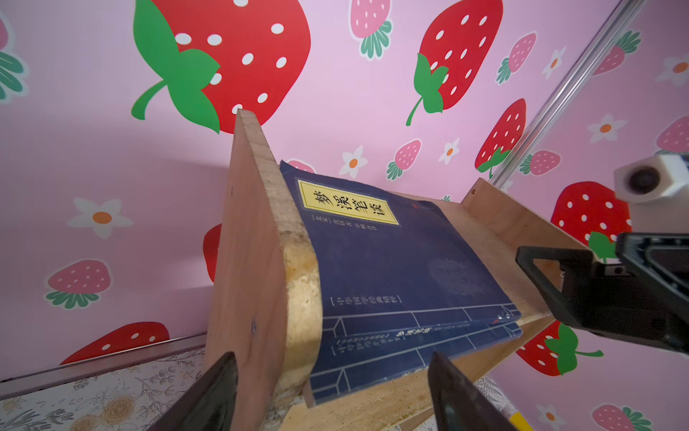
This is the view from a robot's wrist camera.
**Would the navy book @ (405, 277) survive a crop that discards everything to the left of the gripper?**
Yes.

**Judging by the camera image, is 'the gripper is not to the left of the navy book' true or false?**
False.

